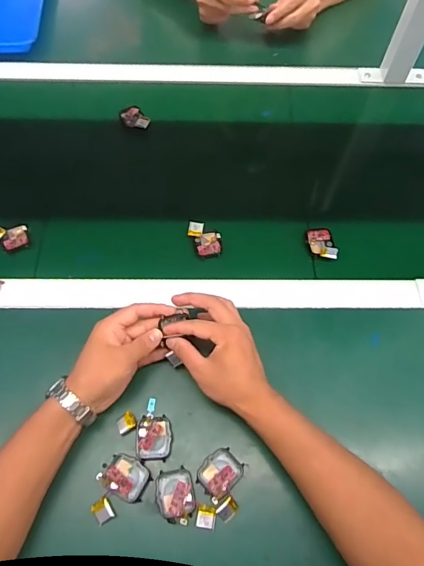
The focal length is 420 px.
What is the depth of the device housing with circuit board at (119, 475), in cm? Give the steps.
Endpoints: (102, 465), (144, 488)
True size ≈ 5.1 cm
Size in the image = sqrt((144 - 102)^2 + (488 - 465)^2) = 48 px
Distance from the camera = focal length * true size / size in the image = 420 * 5.1 / 48 = 44.6 cm
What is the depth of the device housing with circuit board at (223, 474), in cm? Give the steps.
Endpoints: (205, 492), (238, 460)
True size ≈ 4.9 cm
Size in the image = sqrt((238 - 205)^2 + (492 - 460)^2) = 46 px
Distance from the camera = focal length * true size / size in the image = 420 * 4.9 / 46 = 44.7 cm
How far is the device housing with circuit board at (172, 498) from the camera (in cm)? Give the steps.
Endpoints: (181, 466), (181, 523)
True size ≈ 5.9 cm
Size in the image = 523 - 466 = 57 px
Distance from the camera = focal length * true size / size in the image = 420 * 5.9 / 57 = 43.5 cm
